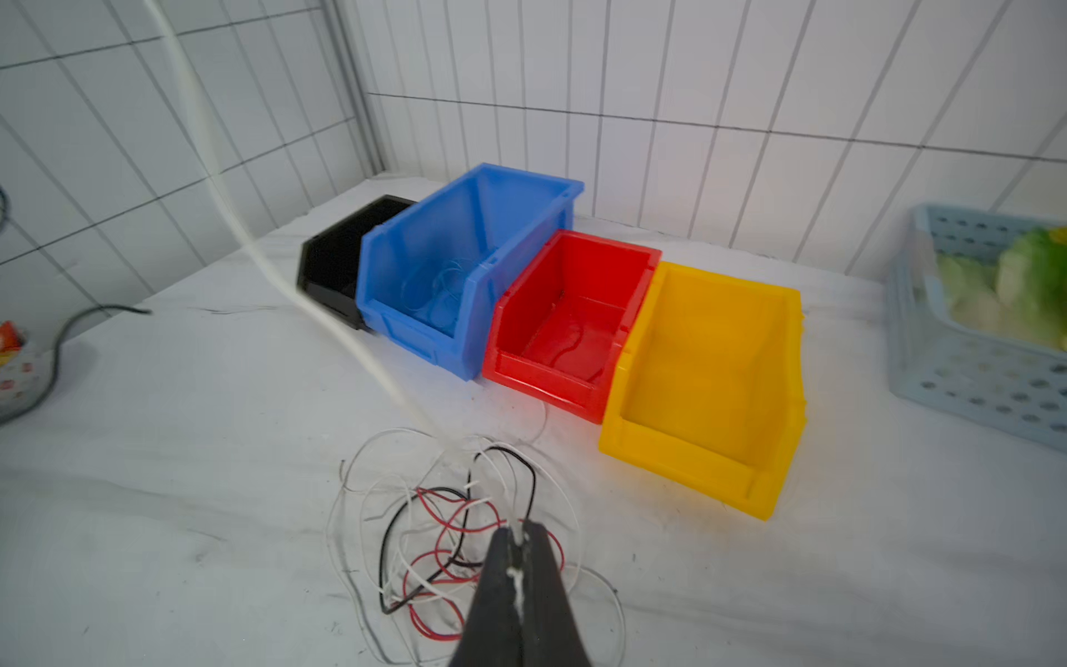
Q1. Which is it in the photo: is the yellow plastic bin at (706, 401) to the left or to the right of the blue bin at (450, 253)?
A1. right

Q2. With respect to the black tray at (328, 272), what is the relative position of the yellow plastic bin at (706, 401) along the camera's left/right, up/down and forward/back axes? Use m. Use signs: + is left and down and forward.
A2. [-0.423, 0.134, -0.148]

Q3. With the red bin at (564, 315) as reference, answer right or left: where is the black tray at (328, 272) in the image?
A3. left

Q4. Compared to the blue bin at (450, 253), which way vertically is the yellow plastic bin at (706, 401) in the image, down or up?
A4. down

